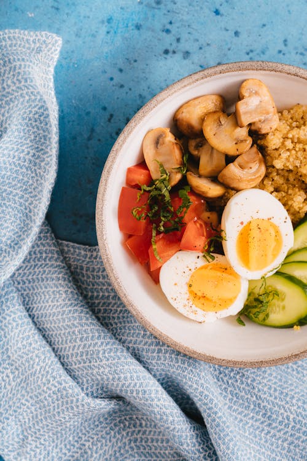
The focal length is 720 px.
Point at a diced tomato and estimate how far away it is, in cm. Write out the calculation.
Location: (127, 211)
Edge pixels: (129, 187), (132, 234)
Size in pixels = √((132 − 129)² + (234 − 187)²) = 47 px
Physical size ≈ 2.8 cm
Depth = focal length × physical size ÷ size in pixels = 720 × 2.8 ÷ 47 = 42.9 cm
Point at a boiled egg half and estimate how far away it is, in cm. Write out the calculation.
Location: (256, 233)
Edge pixels: (253, 189), (259, 278)
Size in pixels = √((259 − 253)² + (278 − 189)²) = 89 px
Physical size ≈ 5.6 cm
Depth = focal length × physical size ÷ size in pixels = 720 × 5.6 ÷ 89 = 45.3 cm
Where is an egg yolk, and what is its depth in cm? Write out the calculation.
Location: (213, 286)
Edge pixels: (189, 294), (239, 278)
Size in pixels = √((239 − 189)² + (294 − 278)²) = 52 px
Physical size ≈ 3.3 cm
Depth = focal length × physical size ÷ size in pixels = 720 × 3.3 ÷ 52 = 45.7 cm
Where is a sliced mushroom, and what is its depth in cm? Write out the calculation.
Location: (163, 153)
Edge pixels: (153, 129), (174, 184)
Size in pixels = √((174 − 153)² + (184 − 129)²) = 59 px
Physical size ≈ 3.5 cm
Depth = focal length × physical size ÷ size in pixels = 720 × 3.5 ÷ 59 = 42.7 cm
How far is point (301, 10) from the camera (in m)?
0.473
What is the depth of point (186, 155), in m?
0.443
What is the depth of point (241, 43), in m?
0.473
